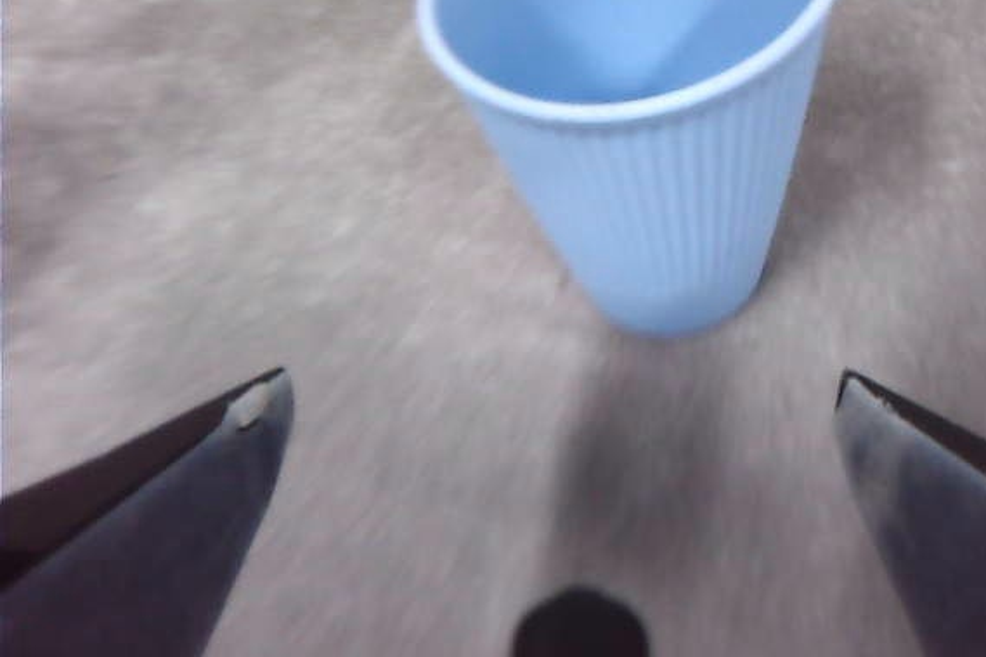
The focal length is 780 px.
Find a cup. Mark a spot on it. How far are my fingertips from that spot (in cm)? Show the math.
Where the fingertips would meet: pixel (567, 389), depth ≈ 13.4 cm
Cup: pixel (621, 7), depth ≈ 19.2 cm
Forward = object depth - fingertip depth = 19.2 - 13.4 = 5.8 cm
Right of the fingertips ≈ 1.3 cm
Down from the fingertips ≈ -8.3 cm
Total distance = sqrt(forward^2 + right^2 + down^2) = sqrt(5.8^2 + 1.3^2 + (-8.3)^2) = 10.2 cm
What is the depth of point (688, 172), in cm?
14.1
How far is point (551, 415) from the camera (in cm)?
21.5
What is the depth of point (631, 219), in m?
0.15
